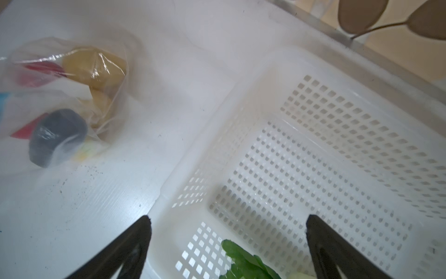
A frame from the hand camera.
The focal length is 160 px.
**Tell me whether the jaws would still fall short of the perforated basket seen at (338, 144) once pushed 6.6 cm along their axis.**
Yep

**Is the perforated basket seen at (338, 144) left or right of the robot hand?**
Right

